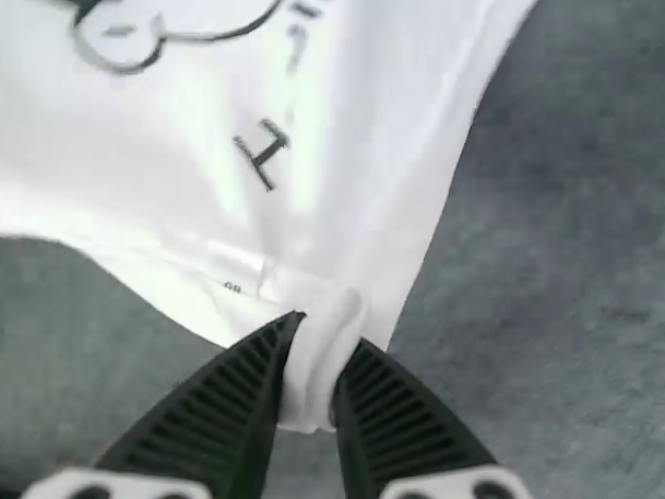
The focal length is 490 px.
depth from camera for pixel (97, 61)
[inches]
Measured from the camera, pixel (97, 61) is 7.9 in away.
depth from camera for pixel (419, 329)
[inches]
Measured from the camera, pixel (419, 329) is 9.8 in away.
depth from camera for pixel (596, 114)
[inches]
Measured from the camera, pixel (596, 114) is 8.3 in away.
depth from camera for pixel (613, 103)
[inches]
Measured from the camera, pixel (613, 103) is 8.2 in away.
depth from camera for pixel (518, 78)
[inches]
Measured from the camera, pixel (518, 78) is 8.0 in away.
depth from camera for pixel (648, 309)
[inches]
Measured from the camera, pixel (648, 309) is 9.7 in away.
